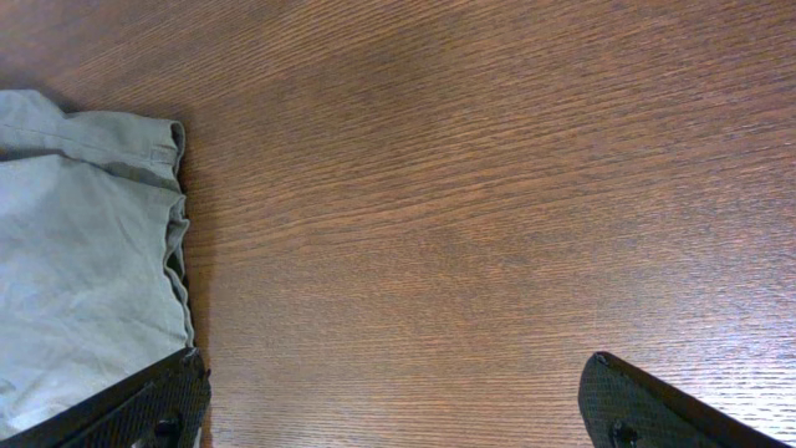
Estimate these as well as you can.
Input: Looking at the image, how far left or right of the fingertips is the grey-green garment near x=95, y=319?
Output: To line the gripper up with the grey-green garment near x=95, y=319, it needs to move 24 cm left.
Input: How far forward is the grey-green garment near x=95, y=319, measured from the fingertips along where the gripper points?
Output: The axial distance from the jaws to the grey-green garment near x=95, y=319 is 19 cm.
